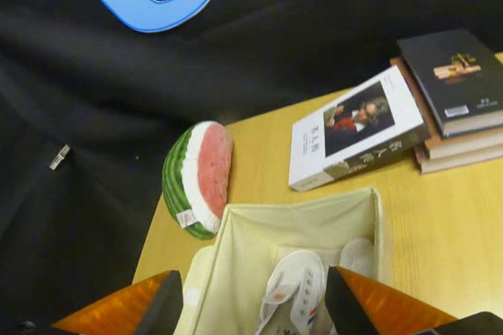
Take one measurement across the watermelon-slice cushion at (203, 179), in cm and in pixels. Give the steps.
Physical size ~ 14.0 cm
Edges: (162, 175), (227, 182)
Size in the image = sqrt((227 - 162)**2 + (182 - 175)**2) = 65 px
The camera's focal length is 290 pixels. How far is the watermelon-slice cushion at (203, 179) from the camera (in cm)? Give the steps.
Distance = focal length * physical size / size in the image = 290 * 14.0 / 65 = 62.5 cm
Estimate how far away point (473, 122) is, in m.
0.334
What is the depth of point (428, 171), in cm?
43.7
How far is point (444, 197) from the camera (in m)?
0.395
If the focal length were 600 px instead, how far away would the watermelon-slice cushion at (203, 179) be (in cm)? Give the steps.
Distance = focal length * physical size / size in the image = 600 * 14.0 / 65 = 129.2 cm
